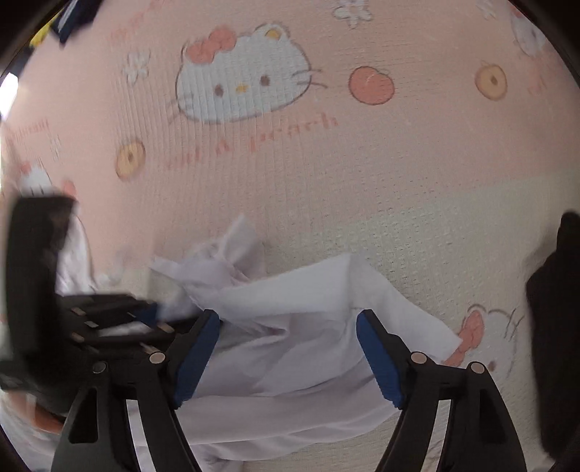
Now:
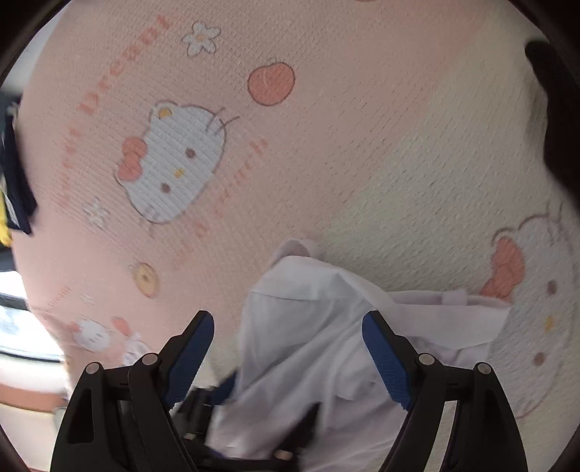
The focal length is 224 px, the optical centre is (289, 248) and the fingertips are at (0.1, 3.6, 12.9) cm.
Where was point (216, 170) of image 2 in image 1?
[276, 110]
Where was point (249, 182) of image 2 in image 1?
[301, 141]
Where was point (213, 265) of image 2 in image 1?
[213, 188]
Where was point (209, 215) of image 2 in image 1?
[241, 141]
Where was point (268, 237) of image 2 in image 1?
[294, 195]
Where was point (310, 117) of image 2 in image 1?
[383, 133]
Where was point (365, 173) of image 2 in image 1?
[407, 203]
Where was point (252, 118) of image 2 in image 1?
[336, 97]
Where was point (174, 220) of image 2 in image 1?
[203, 122]
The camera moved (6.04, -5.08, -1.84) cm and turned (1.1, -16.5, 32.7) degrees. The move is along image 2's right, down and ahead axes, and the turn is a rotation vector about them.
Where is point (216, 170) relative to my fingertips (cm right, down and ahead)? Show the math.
In image 1: (276, 110)
Lens distortion: too large to triangulate
Depth ~ 27.5 cm
Right of the camera ~ -9.7 cm
Down from the camera ~ -10.5 cm
Offset = (right, down, depth) - fingertips = (-9.7, -10.5, 27.5) - (0.1, 3.6, 12.9) = (-9.8, -14.1, 14.6) cm
Between the fingers? no
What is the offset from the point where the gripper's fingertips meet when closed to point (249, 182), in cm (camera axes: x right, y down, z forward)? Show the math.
In image 1: (301, 141)
Lens distortion: small
Without the rotation = (301, 141) rotated by (-1.1, 16.5, -32.7) degrees = (303, 137)
Disparity in x = 303 - 249 = 54 px
Pixels from centre = 303 - 289 = 14 px
Depth = (focal length * move right - pixels from centre * move ahead) / disparity = (224 * 6.04 - 14 * (-1.84)) / 54 = (1352.96 - (-25.76)) / 54 = 1378.72 / 54 = 25.5 cm
Right of the camera ~ -4.8 cm
Down from the camera ~ -7.9 cm
Offset = (right, down, depth) - fingertips = (-4.8, -7.9, 25.5) - (0.1, 3.6, 12.9) = (-4.9, -11.5, 12.6) cm
Between the fingers? no
